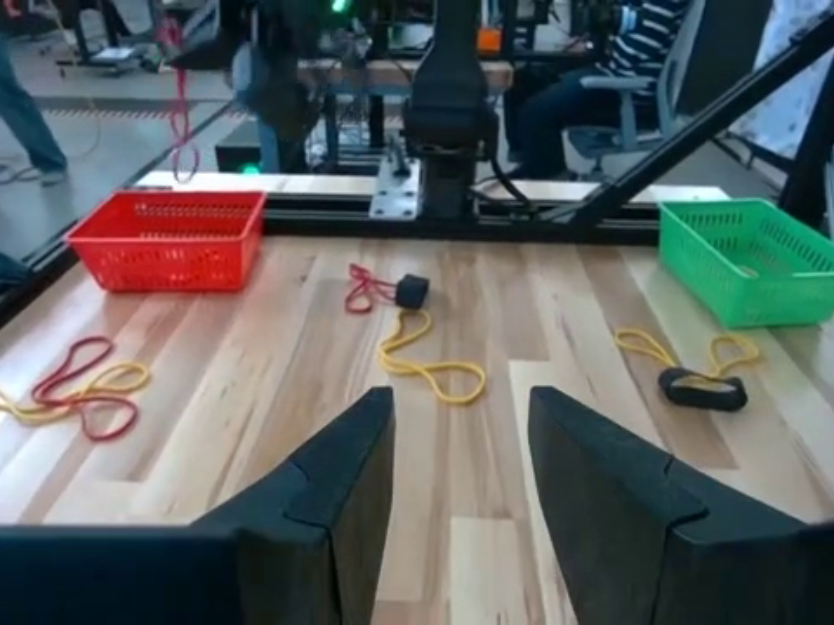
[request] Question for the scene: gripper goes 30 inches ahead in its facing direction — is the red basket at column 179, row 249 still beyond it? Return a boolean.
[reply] False
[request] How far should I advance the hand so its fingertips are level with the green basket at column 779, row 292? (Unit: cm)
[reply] About 32.4 centimetres.
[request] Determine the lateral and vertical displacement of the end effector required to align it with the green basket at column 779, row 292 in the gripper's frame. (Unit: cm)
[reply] 27.3 centimetres right / 7.6 centimetres down.
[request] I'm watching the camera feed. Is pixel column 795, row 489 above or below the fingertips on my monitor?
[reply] Below.
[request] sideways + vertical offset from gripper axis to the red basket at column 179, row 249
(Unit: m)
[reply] 0.211 metres left / 0.052 metres down.
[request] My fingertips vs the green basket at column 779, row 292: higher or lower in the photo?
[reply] Lower.
